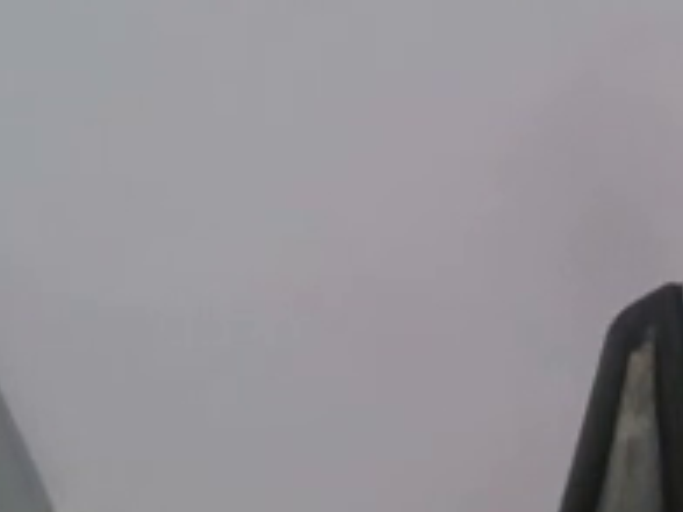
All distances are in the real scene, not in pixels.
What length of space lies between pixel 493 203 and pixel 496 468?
0.740ft

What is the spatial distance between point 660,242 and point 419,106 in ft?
0.556

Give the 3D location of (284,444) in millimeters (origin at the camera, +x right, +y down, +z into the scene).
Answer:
(-38, 133, 820)

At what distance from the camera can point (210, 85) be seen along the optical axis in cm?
66.6

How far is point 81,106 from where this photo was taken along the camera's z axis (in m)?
0.685

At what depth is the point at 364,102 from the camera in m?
0.661

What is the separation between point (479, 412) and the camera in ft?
2.574

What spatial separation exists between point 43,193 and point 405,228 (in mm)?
208

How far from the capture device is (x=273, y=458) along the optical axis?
2.718 feet

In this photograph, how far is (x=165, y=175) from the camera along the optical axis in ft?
2.309

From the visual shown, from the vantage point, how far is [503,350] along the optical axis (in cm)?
74.9

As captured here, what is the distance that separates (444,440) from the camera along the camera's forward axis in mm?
803

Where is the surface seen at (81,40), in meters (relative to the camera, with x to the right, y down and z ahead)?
(-0.131, -0.112, 0.662)

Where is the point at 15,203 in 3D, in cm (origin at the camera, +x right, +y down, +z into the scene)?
(-18.4, -2.7, 72.8)

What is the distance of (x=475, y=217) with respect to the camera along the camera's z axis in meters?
0.695

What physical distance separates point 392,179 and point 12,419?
328mm

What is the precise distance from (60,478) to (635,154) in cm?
47.3
